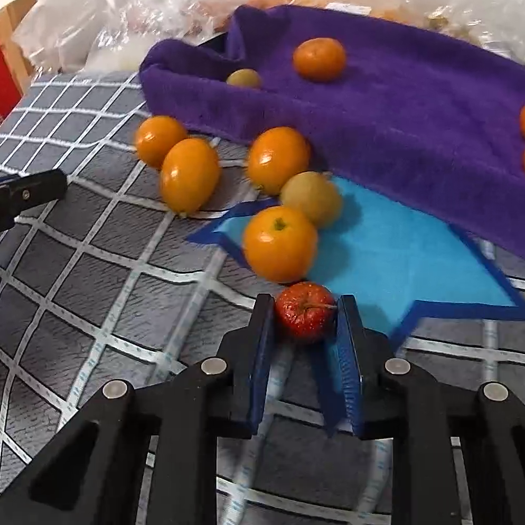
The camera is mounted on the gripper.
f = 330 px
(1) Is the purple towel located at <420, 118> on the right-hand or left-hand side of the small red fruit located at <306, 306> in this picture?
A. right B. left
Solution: A
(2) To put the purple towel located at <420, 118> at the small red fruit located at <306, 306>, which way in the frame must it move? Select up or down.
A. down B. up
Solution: A
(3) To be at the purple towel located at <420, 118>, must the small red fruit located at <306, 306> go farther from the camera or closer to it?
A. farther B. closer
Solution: A
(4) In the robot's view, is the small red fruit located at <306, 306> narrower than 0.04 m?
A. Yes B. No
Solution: A
